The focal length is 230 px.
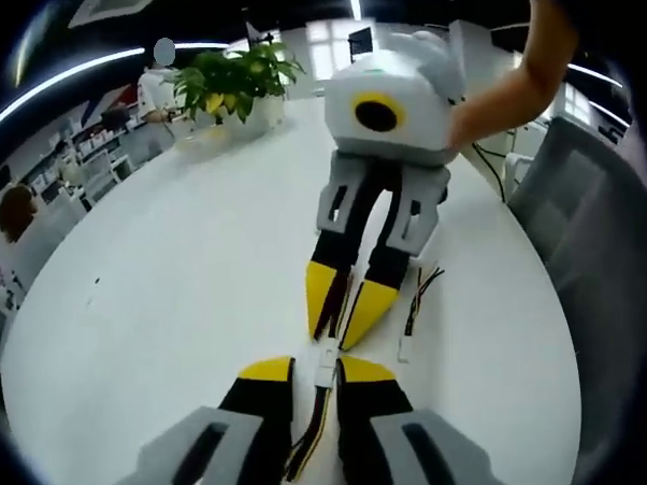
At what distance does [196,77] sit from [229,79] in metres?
0.103

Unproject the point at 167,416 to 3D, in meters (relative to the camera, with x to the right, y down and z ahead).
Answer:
(-0.117, 0.129, 0.100)

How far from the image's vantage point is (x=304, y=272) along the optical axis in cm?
20.0

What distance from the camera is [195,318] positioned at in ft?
0.558

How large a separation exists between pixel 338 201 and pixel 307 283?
5.9 cm

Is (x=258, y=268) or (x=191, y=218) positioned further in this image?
(x=191, y=218)

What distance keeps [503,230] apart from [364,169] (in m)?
0.208

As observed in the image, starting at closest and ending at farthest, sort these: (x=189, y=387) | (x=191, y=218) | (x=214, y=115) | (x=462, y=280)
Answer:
(x=189, y=387) → (x=462, y=280) → (x=191, y=218) → (x=214, y=115)

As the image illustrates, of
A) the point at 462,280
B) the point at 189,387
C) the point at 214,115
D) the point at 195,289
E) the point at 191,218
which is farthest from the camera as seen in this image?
the point at 214,115

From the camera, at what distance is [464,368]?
11.7cm

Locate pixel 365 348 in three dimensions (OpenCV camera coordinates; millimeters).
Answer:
(29, 72, 142)

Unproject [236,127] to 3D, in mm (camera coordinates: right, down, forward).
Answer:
(-243, -329, 554)

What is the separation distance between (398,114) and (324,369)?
0.494 feet

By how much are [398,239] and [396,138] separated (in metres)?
0.060

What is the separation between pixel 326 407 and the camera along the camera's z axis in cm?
11.2

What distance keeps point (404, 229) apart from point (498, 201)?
0.253 m

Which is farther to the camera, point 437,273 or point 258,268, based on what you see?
point 258,268

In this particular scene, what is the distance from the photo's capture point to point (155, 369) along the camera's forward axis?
130mm

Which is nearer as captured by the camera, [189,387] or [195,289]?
[189,387]

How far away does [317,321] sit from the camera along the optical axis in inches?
5.55

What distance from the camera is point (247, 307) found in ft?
0.582

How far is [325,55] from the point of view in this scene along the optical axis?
3912 mm

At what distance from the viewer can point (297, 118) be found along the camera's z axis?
0.790 metres
